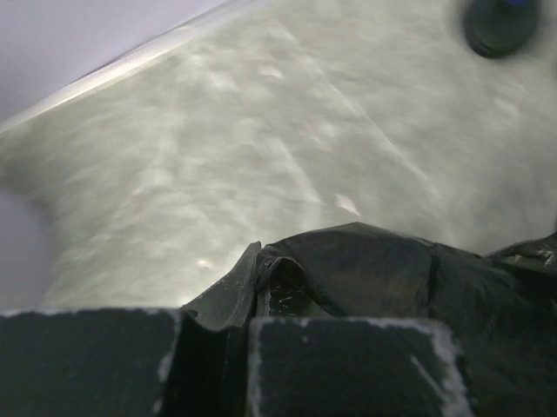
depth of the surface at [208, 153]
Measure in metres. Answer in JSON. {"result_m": 0.418}
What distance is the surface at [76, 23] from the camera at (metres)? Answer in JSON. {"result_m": 0.391}
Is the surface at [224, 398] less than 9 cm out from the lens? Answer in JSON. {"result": true}
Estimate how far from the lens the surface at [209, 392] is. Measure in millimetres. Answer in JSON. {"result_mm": 54}
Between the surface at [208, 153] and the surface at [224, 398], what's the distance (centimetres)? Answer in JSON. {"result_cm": 37.9}
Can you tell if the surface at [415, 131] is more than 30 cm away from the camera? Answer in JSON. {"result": true}
